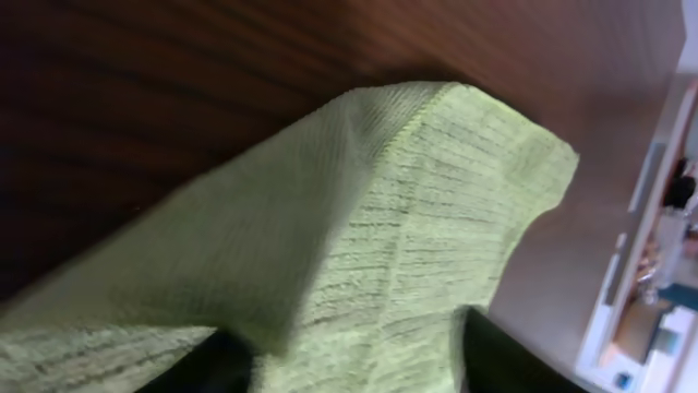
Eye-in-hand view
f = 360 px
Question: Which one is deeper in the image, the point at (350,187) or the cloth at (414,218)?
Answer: cloth at (414,218)

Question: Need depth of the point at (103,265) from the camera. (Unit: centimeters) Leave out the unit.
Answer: 9.5

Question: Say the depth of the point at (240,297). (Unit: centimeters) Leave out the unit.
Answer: 12.1

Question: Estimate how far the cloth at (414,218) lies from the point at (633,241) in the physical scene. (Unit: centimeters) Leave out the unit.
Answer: 97.3

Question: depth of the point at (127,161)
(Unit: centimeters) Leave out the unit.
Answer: 9.5

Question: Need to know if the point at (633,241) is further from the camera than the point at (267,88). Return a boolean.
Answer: True

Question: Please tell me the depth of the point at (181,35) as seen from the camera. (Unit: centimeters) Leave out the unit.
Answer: 9.6

